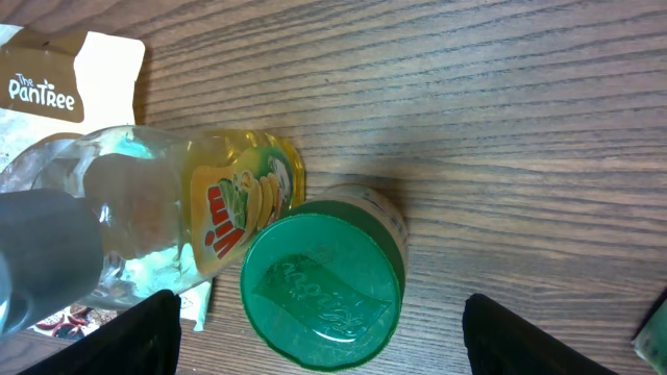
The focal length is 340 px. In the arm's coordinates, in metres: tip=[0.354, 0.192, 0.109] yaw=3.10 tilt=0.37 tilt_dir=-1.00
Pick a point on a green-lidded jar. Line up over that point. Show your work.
Green-lidded jar: at (323, 274)
Where the gripper would land: (349, 267)
Gap right in the image: about -0.011 m
Gap up in the image: about -0.004 m
Image right, in the arm's axes = (cos(yaw), sin(yaw)) = (cos(3.10), sin(3.10)) = (-0.999, 0.042)
Image up, in the arm's axes = (-sin(yaw), cos(yaw)) = (-0.042, -0.999)
Move = gap right * image right + gap up * image up = -0.011 * (-0.999, 0.042) + (-0.004) * (-0.042, -0.999) = (0.011, 0.004) m
New position = tip + move = (0.354, 0.192) + (0.011, 0.004) = (0.365, 0.196) m
Length of the move = sqrt(0.011^2 + 0.004^2) = 0.012 m
Already lined up (within 0.02 m)? 0.012 < 0.02, so yes
